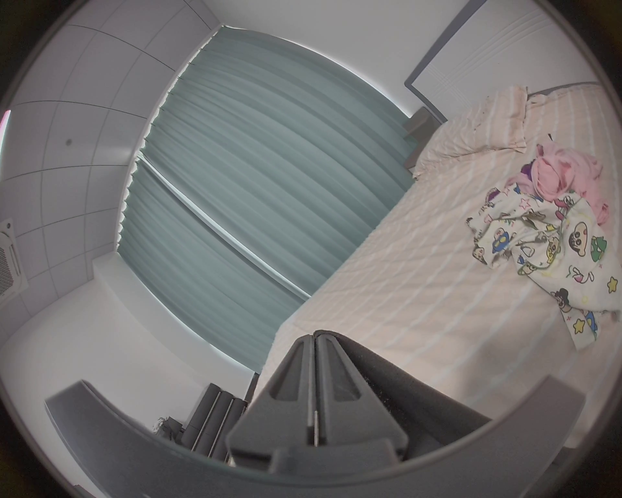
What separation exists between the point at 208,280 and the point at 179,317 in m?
0.94

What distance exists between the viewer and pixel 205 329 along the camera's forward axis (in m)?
1.86

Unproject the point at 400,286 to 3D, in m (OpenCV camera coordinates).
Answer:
(0.290, 0.120, 0.493)

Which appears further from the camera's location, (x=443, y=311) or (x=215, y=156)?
(x=215, y=156)

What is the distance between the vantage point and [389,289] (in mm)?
531

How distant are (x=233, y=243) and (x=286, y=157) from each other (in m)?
0.88

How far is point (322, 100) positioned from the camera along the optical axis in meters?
1.08

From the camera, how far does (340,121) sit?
112.8 centimetres

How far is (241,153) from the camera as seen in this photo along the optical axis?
1247 millimetres

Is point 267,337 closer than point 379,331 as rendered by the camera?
No

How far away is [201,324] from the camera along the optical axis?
184.8 cm

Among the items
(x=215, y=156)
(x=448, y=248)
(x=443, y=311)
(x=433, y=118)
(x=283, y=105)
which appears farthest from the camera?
(x=215, y=156)

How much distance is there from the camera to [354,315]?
601mm

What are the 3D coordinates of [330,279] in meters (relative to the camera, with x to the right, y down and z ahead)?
(0.133, 0.201, 1.105)

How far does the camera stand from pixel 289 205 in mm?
1352

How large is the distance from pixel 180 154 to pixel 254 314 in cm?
183.0

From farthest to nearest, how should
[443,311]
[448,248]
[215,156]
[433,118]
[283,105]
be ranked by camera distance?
[215,156], [283,105], [433,118], [448,248], [443,311]

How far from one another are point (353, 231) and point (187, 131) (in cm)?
186.4

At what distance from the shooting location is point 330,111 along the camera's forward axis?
1.11 meters

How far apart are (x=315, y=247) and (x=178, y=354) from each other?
2136mm

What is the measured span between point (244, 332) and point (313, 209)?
162.5 cm

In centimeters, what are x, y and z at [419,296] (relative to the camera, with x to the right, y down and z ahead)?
(29.8, 13.0, 39.9)

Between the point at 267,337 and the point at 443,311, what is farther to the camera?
the point at 267,337
